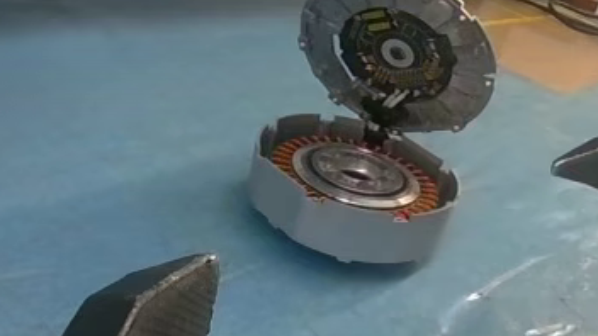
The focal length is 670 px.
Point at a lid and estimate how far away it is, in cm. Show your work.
Pixel: (396, 51)
Opposite edges: (306, 3), (489, 95)
Size in pixels = sqrt((489 - 306)^2 + (95 - 3)^2) = 205 px
Real size: about 9.3 cm
Depth = focal length * real size / size in pixels = 670 * 9.3 / 205 = 30.4 cm
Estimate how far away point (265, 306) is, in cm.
25.0
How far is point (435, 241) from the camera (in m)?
0.293
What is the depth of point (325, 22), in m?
0.305
